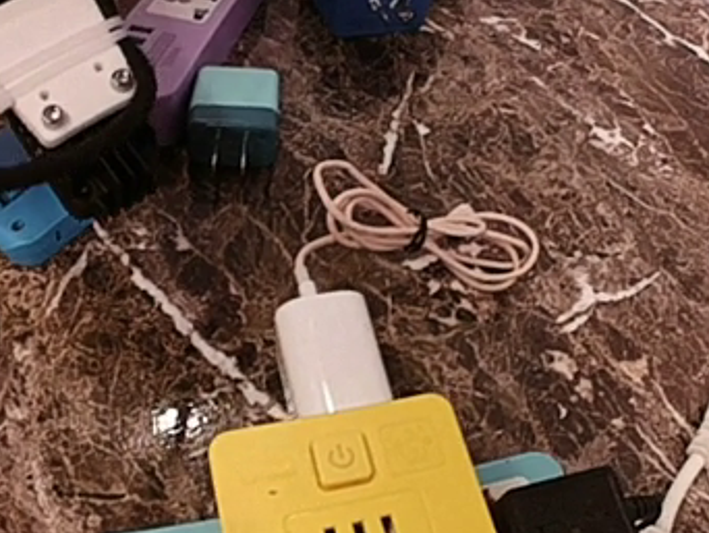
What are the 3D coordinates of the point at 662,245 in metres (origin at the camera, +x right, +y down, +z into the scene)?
(0.157, -0.011, 0.340)

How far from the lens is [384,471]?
0.510 feet

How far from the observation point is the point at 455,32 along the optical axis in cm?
42.3

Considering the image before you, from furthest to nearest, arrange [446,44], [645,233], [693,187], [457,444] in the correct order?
[446,44] → [693,187] → [645,233] → [457,444]

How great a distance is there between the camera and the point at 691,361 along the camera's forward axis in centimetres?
29.9

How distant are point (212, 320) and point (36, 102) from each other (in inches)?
4.55

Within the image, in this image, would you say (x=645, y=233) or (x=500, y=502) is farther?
(x=645, y=233)

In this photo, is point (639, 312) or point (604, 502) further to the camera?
point (639, 312)

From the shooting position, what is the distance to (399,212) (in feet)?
0.92

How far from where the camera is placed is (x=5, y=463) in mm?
231

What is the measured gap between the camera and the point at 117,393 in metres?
0.25

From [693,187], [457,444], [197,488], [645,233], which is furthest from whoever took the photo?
[693,187]

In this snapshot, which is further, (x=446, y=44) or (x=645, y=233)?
(x=446, y=44)

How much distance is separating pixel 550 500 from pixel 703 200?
0.27 metres

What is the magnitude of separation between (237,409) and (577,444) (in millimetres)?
133

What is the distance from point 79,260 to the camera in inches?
11.29

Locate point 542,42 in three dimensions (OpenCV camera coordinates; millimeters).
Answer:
(119, -146, 433)

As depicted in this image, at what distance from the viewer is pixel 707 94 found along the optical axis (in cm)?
43.6

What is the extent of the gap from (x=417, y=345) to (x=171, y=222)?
119mm

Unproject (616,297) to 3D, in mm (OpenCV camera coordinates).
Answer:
(122, 14, 315)

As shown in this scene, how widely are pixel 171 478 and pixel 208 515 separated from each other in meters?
0.02

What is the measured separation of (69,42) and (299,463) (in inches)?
5.80

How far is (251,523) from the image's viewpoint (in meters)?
0.15
